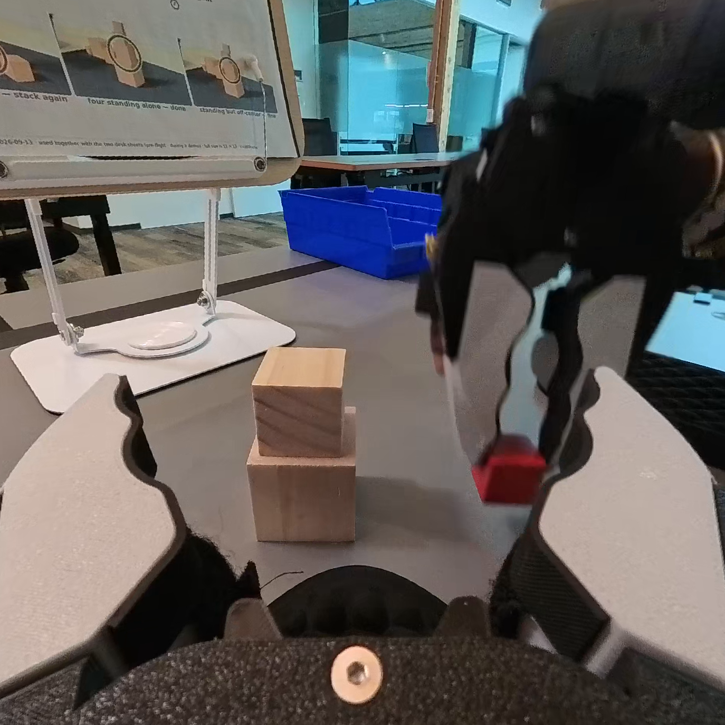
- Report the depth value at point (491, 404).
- About 18.2 centimetres.
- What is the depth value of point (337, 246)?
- I'd say 70.1 centimetres.
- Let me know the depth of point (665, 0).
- The depth is 9.4 centimetres.
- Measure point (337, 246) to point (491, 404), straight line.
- I'd say 56.6 centimetres.
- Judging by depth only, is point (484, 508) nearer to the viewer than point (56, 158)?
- yes
